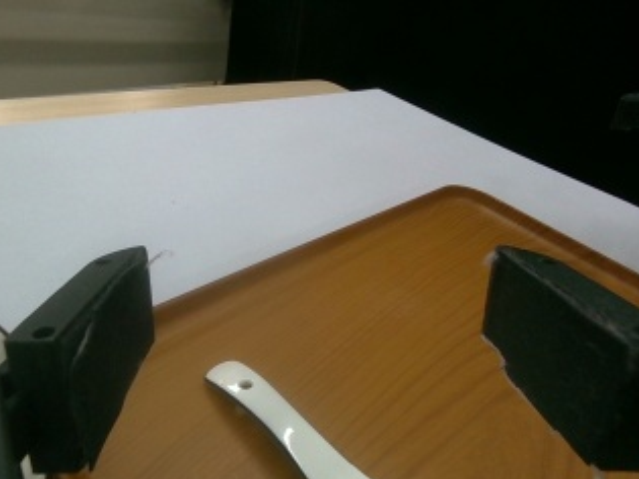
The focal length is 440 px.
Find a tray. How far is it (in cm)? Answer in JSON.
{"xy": [349, 317], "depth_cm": 23.6}
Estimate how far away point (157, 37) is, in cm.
150.7
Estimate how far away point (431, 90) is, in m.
1.243
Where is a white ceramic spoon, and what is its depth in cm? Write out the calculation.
Location: (262, 396)
Edge pixels: (280, 442), (302, 418)
Span in pixels = √((302 − 280)² + (442 − 418)²) = 33 px
True span ≈ 1.2 cm
Distance = focal length × true span ÷ span in pixels = 440 × 1.2 ÷ 33 = 16.0 cm
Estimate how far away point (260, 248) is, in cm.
27.6
